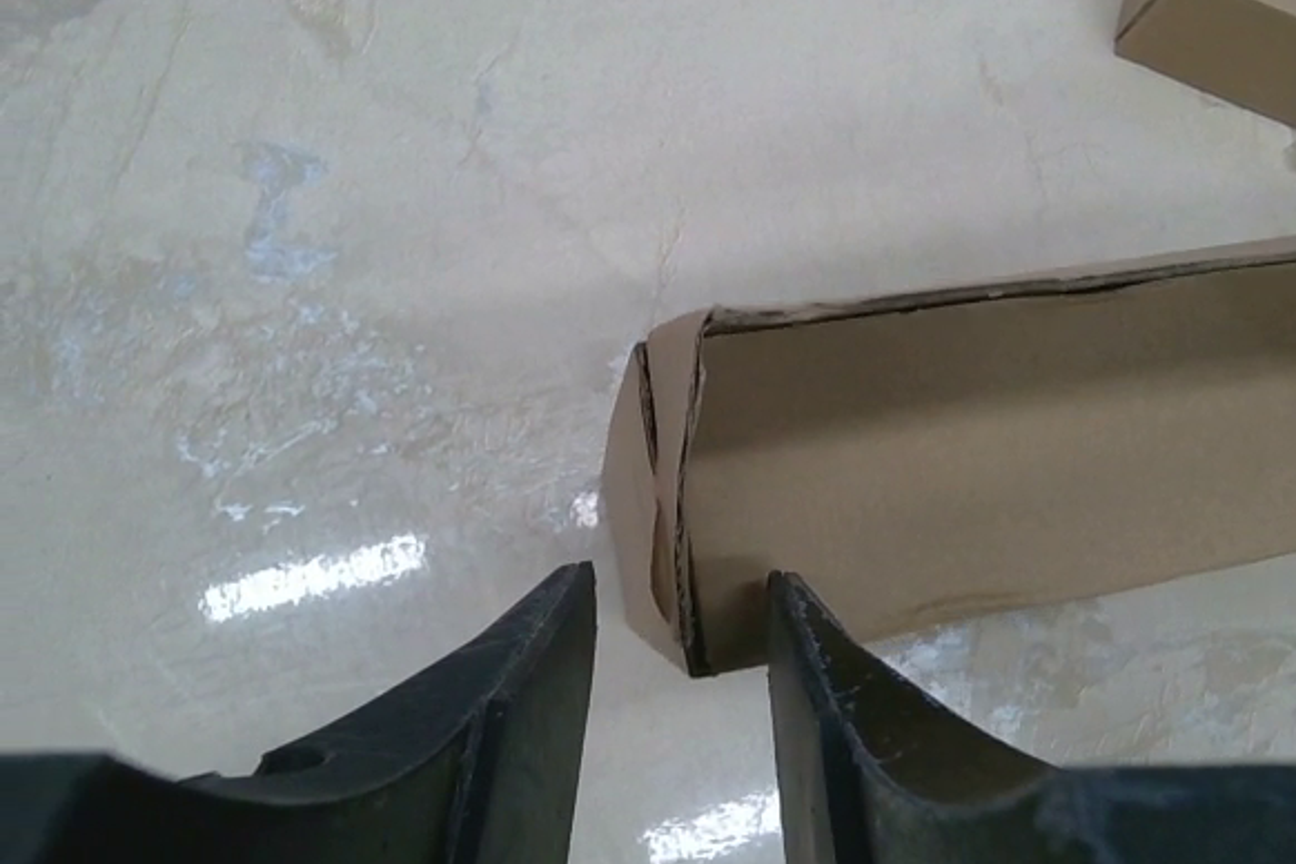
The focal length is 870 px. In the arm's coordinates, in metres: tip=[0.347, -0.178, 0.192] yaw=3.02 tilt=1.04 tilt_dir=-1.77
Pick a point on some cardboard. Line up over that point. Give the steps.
Cardboard: pixel (1279, 7)
Spot straight below the gripper: (676, 587)
Gap right in the picture: about 0.260 m
Gap up in the picture: about 0.244 m
Picture right, in the arm's axes = (cos(yaw), sin(yaw)) = (cos(3.02), sin(3.02)) = (-0.993, 0.121)
Picture up, in the arm's axes = (-sin(yaw), cos(yaw)) = (-0.121, -0.993)
Move = gap right * picture right + gap up * picture up = 0.260 * (-0.993, 0.121) + 0.244 * (-0.121, -0.993) = (-0.288, -0.211) m
Target = tip + move = (0.347, -0.178) + (-0.288, -0.211) = (0.059, -0.389) m
Length of the move = sqrt((-0.288)^2 + (-0.211)^2) = 0.357 m
Lined up before moving (within 0.02 m)? 0.357 >= 0.02, so no
